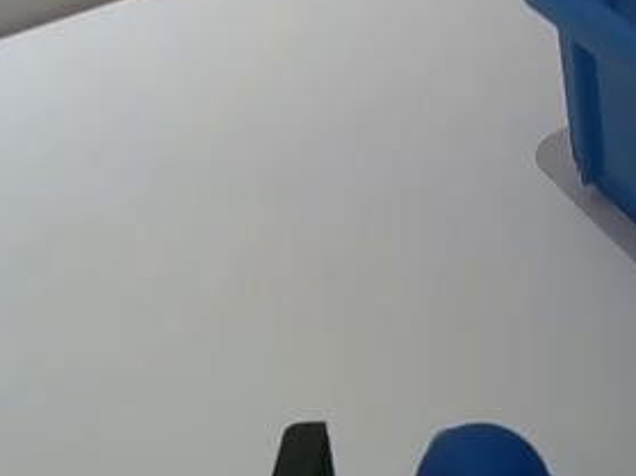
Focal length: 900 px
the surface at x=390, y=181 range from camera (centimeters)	29.7
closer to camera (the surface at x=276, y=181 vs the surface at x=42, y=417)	surface at x=42, y=417
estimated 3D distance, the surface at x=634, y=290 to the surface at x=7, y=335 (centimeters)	17.9
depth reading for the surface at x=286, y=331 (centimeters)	25.7
